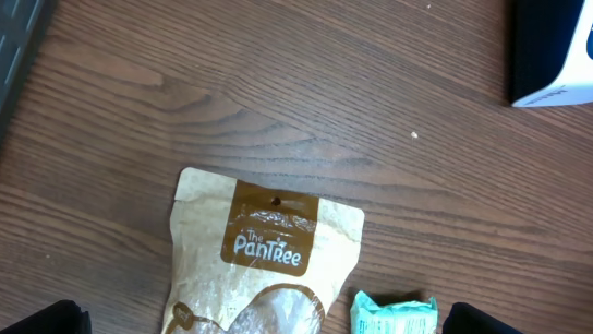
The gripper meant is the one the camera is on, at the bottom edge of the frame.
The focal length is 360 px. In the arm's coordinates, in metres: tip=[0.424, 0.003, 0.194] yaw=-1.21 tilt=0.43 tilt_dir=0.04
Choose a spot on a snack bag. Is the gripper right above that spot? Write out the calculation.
Snack bag: pixel (267, 241)
Spot straight below the gripper: (221, 230)
Gap right in the image: about 0.035 m
Gap up in the image: about -0.009 m
Image right, in the arm's axes = (cos(yaw), sin(yaw)) = (cos(-1.21), sin(-1.21)) = (0.353, -0.936)
Image up, in the arm's axes = (-sin(yaw), cos(yaw)) = (0.936, 0.353)
Move = gap right * image right + gap up * image up = 0.035 * (0.353, -0.936) + (-0.009) * (0.936, 0.353) = (0.004, -0.036) m
New position = tip + move = (0.424, 0.003) + (0.004, -0.036) = (0.428, -0.033) m
Distance to move = sqrt(0.004^2 + (-0.036)^2) = 0.036 m
Lined up (within 0.02 m)? 0.036 >= 0.02, so no
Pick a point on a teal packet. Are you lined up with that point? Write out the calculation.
Teal packet: pixel (392, 329)
Spot straight below the gripper: (221, 230)
Gap right in the image: about 0.140 m
Gap up in the image: about -0.082 m
Image right, in the arm's axes = (cos(yaw), sin(yaw)) = (cos(-1.21), sin(-1.21)) = (0.353, -0.936)
Image up, in the arm's axes = (-sin(yaw), cos(yaw)) = (0.936, 0.353)
Move = gap right * image right + gap up * image up = 0.140 * (0.353, -0.936) + (-0.082) * (0.936, 0.353) = (-0.027, -0.160) m
New position = tip + move = (0.424, 0.003) + (-0.027, -0.160) = (0.397, -0.157) m
Distance to move = sqrt((-0.027)^2 + (-0.160)^2) = 0.162 m
Lined up (within 0.02 m)? 0.162 >= 0.02, so no
